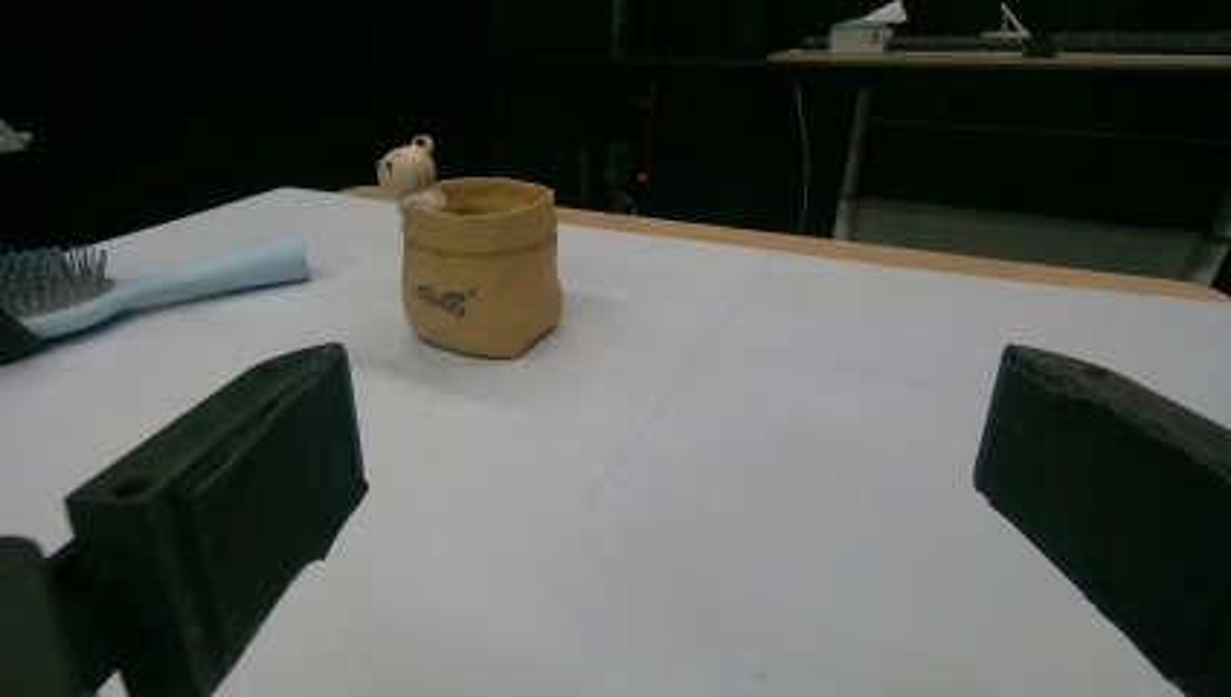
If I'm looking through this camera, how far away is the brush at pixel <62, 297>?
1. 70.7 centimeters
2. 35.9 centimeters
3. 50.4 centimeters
2
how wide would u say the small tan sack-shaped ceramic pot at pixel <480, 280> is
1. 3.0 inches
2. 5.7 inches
1
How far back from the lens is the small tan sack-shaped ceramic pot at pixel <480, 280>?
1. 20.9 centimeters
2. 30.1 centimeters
2
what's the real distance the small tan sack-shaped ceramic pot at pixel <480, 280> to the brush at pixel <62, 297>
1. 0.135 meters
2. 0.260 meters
2
